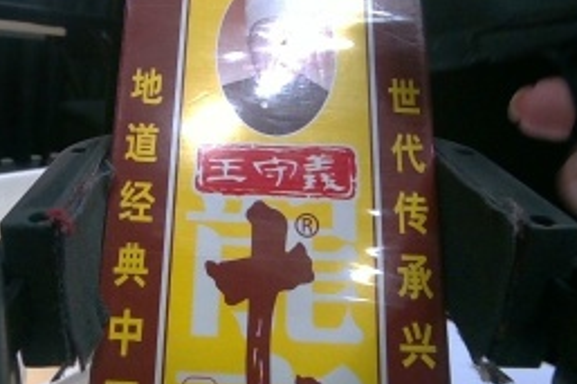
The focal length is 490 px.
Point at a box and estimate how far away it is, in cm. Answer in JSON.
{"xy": [270, 277], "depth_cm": 7.5}
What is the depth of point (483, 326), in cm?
6.9
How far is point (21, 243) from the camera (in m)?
0.06
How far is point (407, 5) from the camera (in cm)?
8.7
